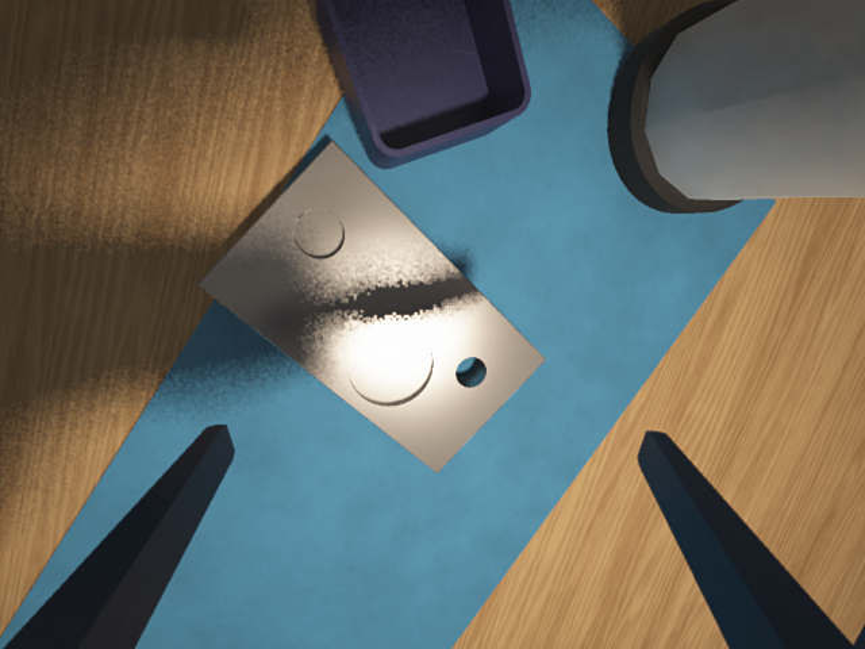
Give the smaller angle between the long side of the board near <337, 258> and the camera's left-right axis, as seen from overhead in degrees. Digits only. 45
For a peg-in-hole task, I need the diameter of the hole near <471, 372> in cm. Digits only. 1.5
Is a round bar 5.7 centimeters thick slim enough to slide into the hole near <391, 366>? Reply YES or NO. NO
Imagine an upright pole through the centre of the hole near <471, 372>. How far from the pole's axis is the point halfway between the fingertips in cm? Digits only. 4.2
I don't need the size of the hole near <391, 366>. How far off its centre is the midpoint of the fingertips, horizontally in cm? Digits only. 1.1
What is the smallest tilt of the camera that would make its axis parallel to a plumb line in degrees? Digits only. 18
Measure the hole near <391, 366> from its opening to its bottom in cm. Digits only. 0.4
